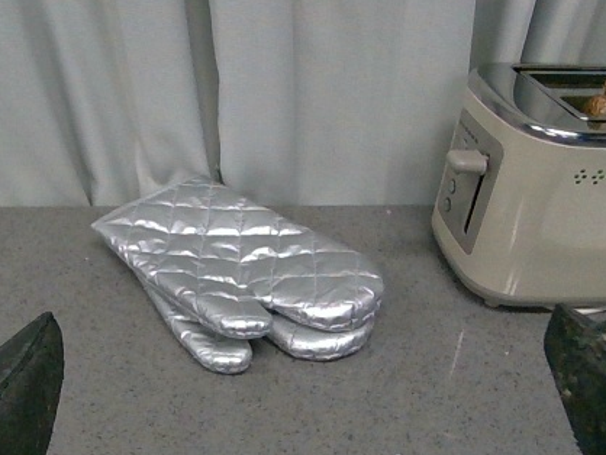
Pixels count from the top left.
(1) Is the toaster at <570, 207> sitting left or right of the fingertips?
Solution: Right.
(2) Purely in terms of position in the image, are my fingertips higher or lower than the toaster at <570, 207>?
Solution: Lower.
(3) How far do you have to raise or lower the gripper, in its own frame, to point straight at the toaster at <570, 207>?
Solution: Down by 15.6 cm.
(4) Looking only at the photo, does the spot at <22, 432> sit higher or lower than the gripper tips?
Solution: Lower.
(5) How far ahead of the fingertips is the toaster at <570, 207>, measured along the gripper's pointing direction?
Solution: About 32.5 cm.
